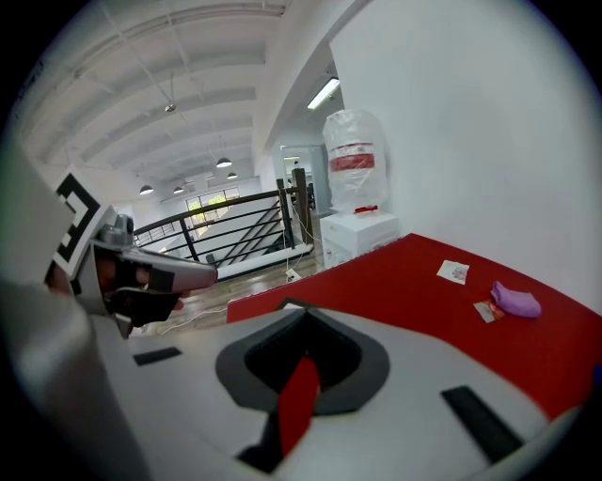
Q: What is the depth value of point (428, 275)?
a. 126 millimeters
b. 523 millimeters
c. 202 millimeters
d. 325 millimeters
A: d. 325 millimeters
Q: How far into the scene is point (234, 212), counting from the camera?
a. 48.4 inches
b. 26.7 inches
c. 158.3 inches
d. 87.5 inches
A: d. 87.5 inches
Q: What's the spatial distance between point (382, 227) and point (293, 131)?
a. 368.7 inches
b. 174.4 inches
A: b. 174.4 inches
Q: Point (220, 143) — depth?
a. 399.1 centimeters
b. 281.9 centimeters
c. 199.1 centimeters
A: a. 399.1 centimeters
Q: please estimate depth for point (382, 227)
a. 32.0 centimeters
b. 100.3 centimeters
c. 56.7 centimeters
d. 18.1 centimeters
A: c. 56.7 centimeters
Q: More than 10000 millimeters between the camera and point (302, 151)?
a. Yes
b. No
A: b. No
